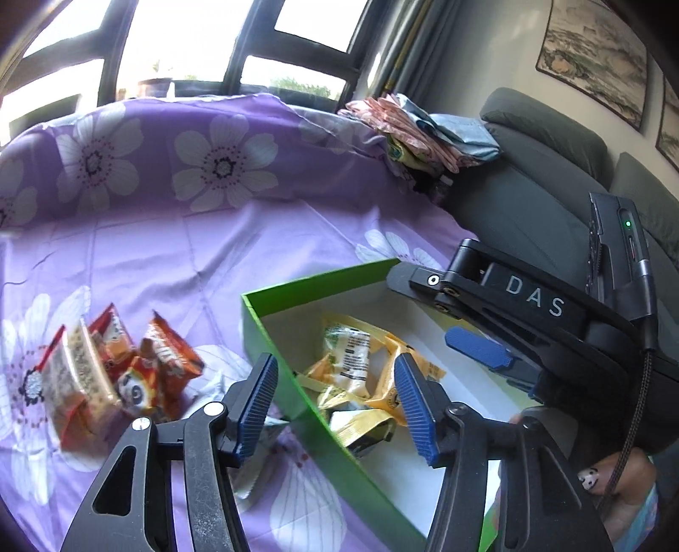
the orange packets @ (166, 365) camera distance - 154 millimetres
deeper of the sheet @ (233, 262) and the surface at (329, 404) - the sheet @ (233, 262)
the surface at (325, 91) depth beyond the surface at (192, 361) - 982 millimetres
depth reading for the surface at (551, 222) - 570 millimetres
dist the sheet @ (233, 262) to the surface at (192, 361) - 189 millimetres
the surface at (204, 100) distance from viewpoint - 364 millimetres
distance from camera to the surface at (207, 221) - 384 millimetres
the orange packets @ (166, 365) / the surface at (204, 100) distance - 494 millimetres
